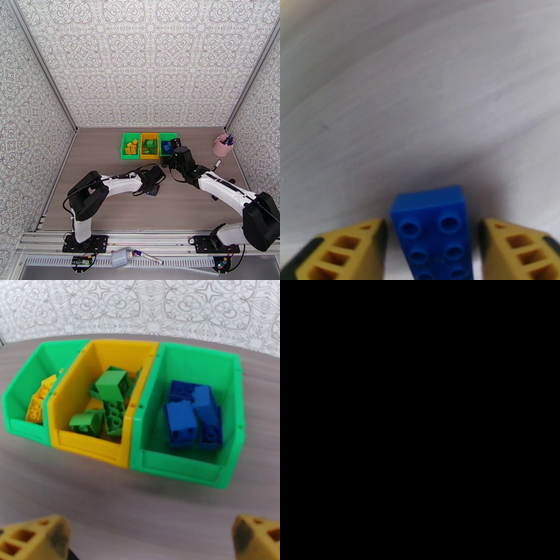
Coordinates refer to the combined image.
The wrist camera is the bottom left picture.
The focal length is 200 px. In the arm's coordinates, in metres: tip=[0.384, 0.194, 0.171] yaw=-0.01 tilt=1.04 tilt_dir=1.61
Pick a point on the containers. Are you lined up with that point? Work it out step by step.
Containers: pixel (181, 471)
Going straight down, the gripper lands at: (168, 537)
Offset right in the image ~ 0.018 m
Offset up in the image ~ 0.074 m
Image right, in the arm's axes = (cos(yaw), sin(yaw)) = (cos(-0.01), sin(-0.01)) = (1.000, -0.010)
Image up, in the arm's axes = (-sin(yaw), cos(yaw)) = (0.010, 1.000)
Move = offset right * image right + offset up * image up = 0.018 * (1.000, -0.010) + 0.074 * (0.010, 1.000) = (0.019, 0.074) m
Goal = tip + move = (0.384, 0.194) + (0.019, 0.074) = (0.403, 0.268) m
Distance to move = sqrt(0.019**2 + 0.074**2) = 0.076 m
Lined up (within 0.02 m)? 0.076 >= 0.02, so no
